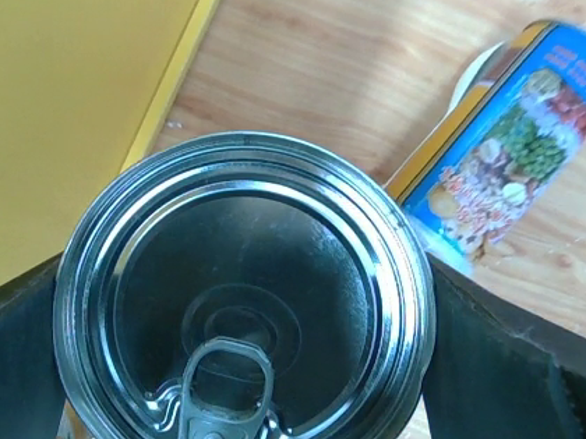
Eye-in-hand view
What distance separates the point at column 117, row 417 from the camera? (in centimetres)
Looks like 11.9 cm.
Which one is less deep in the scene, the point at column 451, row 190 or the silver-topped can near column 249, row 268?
Looks like the silver-topped can near column 249, row 268.
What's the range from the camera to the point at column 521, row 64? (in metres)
Around 0.290 m.
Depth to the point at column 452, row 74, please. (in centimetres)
Looks like 34.6 cm.
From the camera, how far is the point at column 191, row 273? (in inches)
Depth: 4.9 in.
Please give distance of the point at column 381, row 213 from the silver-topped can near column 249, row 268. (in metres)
Estimated: 0.033 m.
